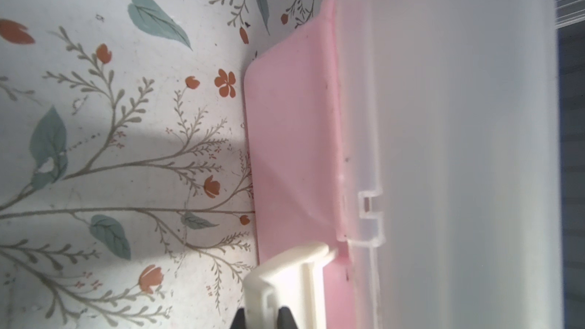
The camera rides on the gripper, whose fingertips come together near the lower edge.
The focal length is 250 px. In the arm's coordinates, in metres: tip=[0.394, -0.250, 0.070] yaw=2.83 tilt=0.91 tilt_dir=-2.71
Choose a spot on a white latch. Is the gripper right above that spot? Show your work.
White latch: pixel (290, 285)
Where the gripper would land: (190, 290)
Offset right in the picture ≈ 0.005 m
Offset up in the picture ≈ 0.014 m
Picture right, in the arm's axes = (cos(yaw), sin(yaw)) = (cos(2.83), sin(2.83)) = (-0.952, 0.307)
Picture up, in the arm's axes = (-sin(yaw), cos(yaw)) = (-0.307, -0.952)
Move = offset right × picture right + offset up × picture up = 0.005 × (-0.952, 0.307) + 0.014 × (-0.307, -0.952) = (-0.009, -0.012) m
New position = tip + move = (0.394, -0.250) + (-0.009, -0.012) = (0.385, -0.262) m
Distance to move = √((-0.009)² + (-0.012)²) = 0.015 m
Lined up (within 0.02 m)? 0.015 < 0.02, so yes
